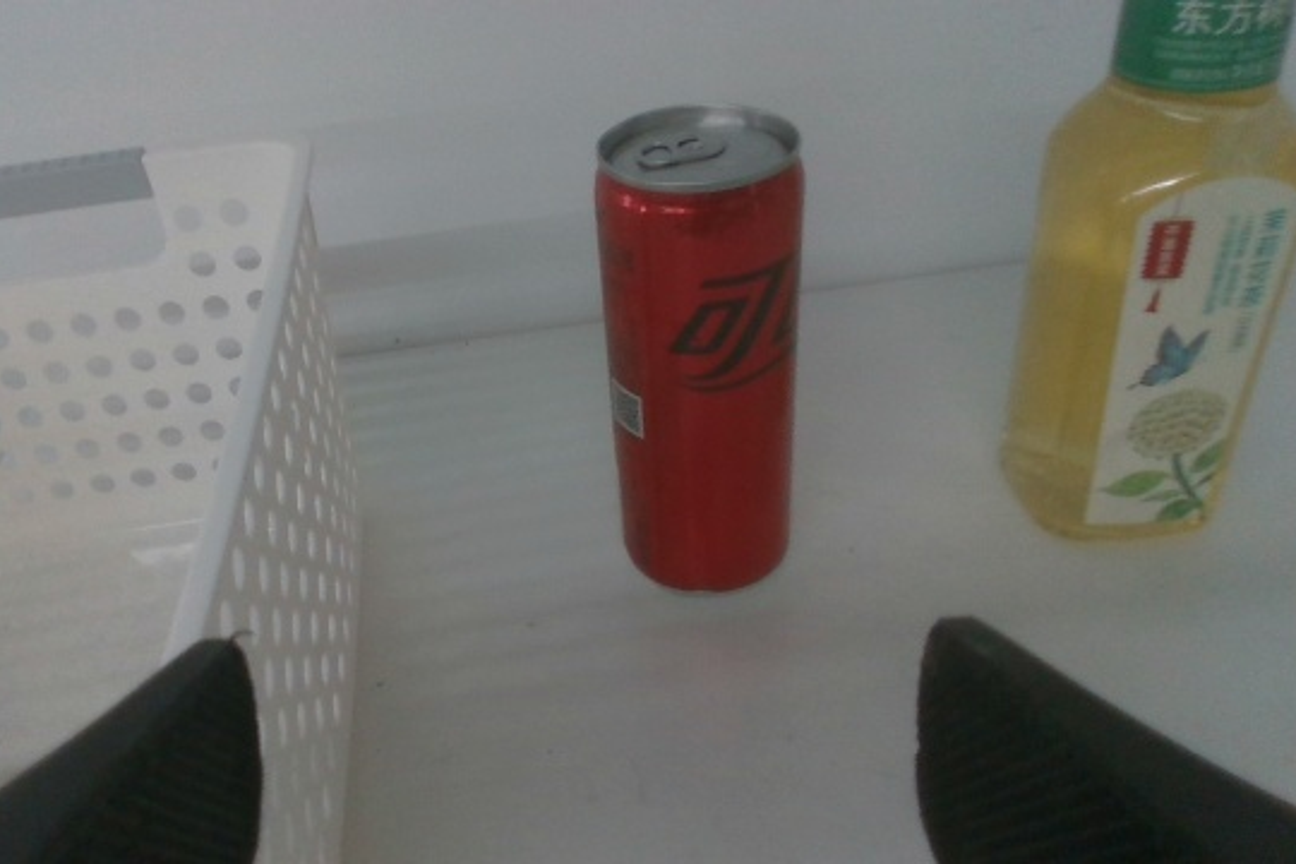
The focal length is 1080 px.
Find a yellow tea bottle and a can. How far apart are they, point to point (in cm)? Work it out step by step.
Yellow tea bottle: at (1177, 183), depth ≈ 28.0 cm
Can: at (702, 178), depth ≈ 26.7 cm
Difference in the image plane ≈ 12.4 cm
Depth difference = 28.0 - 26.7 = 1.3 cm
Total distance = sqrt(difference in the image plane^2 + depth difference^2) = sqrt(12.4^2 + 1.3^2) = 12.5 cm
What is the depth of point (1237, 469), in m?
0.376
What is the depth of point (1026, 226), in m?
0.495
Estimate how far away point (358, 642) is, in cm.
35.7
